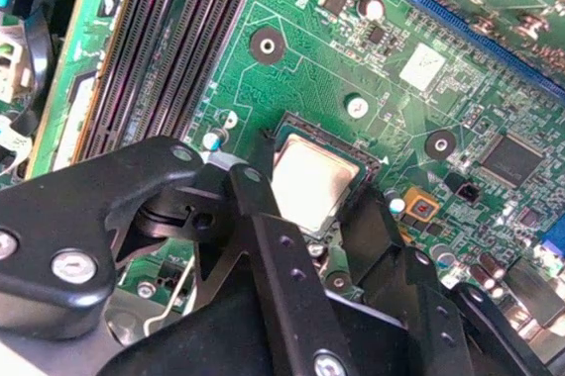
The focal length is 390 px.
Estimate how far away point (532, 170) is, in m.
0.159
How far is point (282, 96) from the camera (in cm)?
14.3
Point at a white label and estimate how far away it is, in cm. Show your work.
Pixel: (425, 62)
Opposite edges: (412, 84), (433, 51)
Span in the image = √((433 - 412)² + (84 - 51)²) = 39 px
Physical span ≈ 1.3 cm
Distance from the camera = focal length · physical span / span in the image = 390 · 1.3 / 39 = 13.0 cm
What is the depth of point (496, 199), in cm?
16.4
